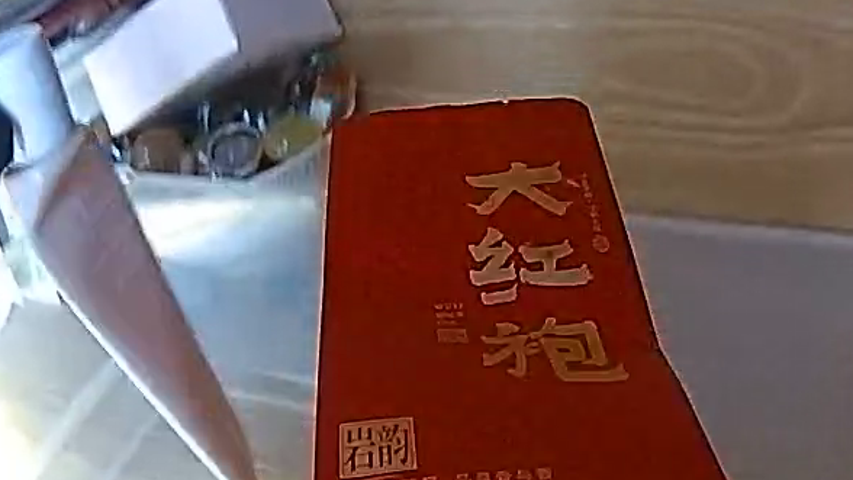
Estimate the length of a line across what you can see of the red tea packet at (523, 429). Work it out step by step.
Real size ≈ 5.1 cm
Opposite edges: (317, 457), (689, 407)
Size in pixels = √((689 - 317)² + (457 - 407)²) = 375 px
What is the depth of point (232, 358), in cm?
26.9
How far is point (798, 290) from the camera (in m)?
0.21
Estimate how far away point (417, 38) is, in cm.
34.0
